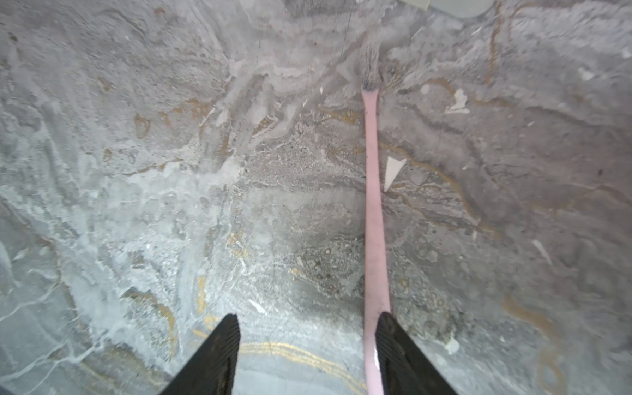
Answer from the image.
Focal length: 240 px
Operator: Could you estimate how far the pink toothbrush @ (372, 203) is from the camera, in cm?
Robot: 13.8 cm
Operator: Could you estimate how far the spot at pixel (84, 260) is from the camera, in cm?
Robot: 16.8 cm
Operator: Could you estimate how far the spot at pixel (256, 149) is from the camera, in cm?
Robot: 14.9 cm
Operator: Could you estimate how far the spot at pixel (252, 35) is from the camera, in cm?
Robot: 15.0 cm
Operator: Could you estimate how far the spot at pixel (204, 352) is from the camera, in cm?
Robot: 6.7 cm
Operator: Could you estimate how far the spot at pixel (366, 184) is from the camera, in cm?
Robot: 13.9 cm
